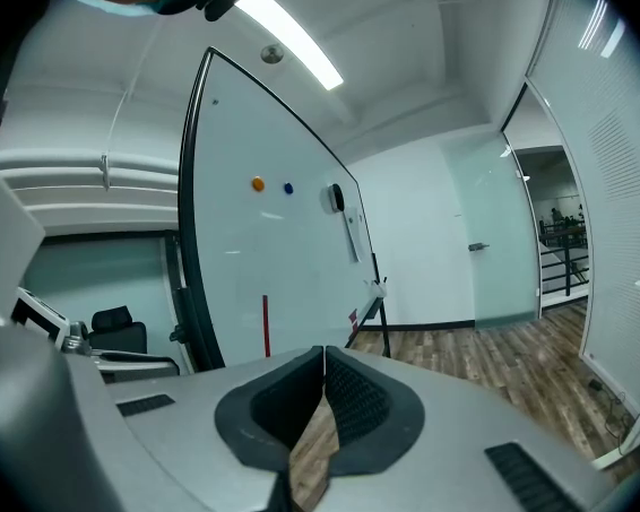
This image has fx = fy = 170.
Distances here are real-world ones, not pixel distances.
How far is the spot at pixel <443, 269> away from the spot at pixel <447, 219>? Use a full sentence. The straight-line distance between the spot at pixel <443, 269> and the spot at pixel <447, 219> is 24.3 inches.
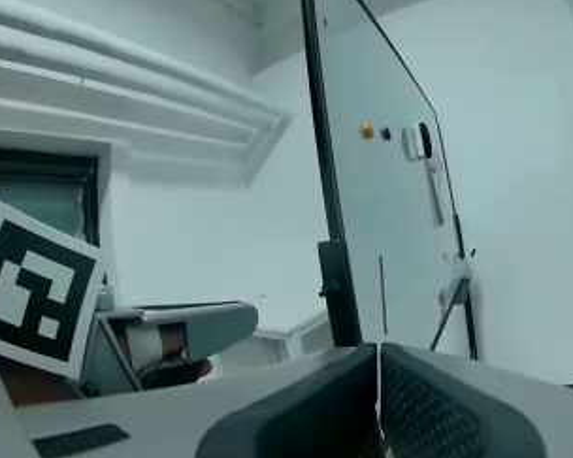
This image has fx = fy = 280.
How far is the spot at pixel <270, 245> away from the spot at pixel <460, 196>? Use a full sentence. The straight-line distance between the spot at pixel <270, 245> and the spot at pixel <460, 196> is 57.3 inches.
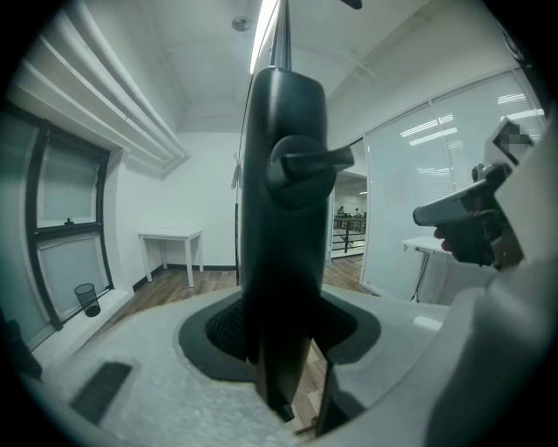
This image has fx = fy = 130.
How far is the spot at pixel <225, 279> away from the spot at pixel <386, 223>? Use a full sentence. The straight-line distance between the spot at pixel <225, 279> and the spot at pixel <386, 223> is 101.6 inches.
